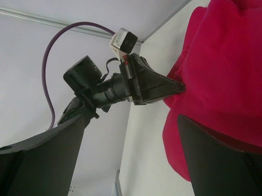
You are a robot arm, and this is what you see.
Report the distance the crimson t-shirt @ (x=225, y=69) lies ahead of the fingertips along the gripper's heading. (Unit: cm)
8.7 cm

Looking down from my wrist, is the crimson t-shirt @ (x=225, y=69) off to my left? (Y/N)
N

